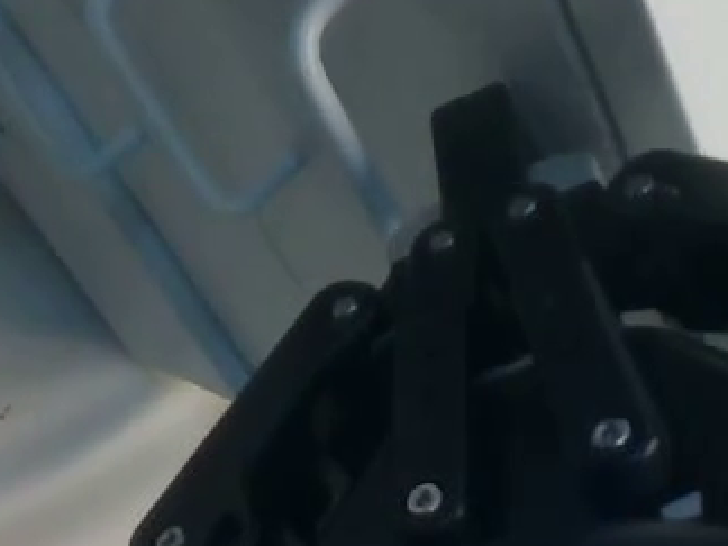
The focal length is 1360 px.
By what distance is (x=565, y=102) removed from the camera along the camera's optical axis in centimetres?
24.6

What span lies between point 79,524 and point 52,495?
0.063 ft

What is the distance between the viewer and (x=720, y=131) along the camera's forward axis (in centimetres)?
23.5

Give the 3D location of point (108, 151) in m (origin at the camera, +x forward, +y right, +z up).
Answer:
(0.409, -0.076, 0.036)

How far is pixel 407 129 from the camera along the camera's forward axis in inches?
11.31

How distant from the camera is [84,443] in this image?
0.56 meters

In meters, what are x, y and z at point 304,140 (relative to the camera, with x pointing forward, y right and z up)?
(0.326, -0.014, 0.031)

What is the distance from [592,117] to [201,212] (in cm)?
19.0

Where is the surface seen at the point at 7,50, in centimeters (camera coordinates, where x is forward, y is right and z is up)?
(40.9, -10.6, 6.6)

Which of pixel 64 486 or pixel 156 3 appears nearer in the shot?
pixel 156 3

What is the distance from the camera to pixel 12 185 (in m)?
0.49

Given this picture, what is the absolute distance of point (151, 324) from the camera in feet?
1.65

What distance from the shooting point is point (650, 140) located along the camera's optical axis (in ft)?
0.78

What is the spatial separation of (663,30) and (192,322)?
0.909 ft

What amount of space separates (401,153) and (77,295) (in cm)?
28.0

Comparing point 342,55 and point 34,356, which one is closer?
point 342,55

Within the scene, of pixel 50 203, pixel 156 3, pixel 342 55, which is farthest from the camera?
pixel 50 203

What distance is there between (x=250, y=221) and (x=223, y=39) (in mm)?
80

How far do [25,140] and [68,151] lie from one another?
0.03 m

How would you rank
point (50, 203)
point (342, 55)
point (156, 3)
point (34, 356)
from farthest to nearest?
1. point (34, 356)
2. point (50, 203)
3. point (156, 3)
4. point (342, 55)

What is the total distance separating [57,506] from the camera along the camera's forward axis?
0.55 m

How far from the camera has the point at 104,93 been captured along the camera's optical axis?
1.300 feet
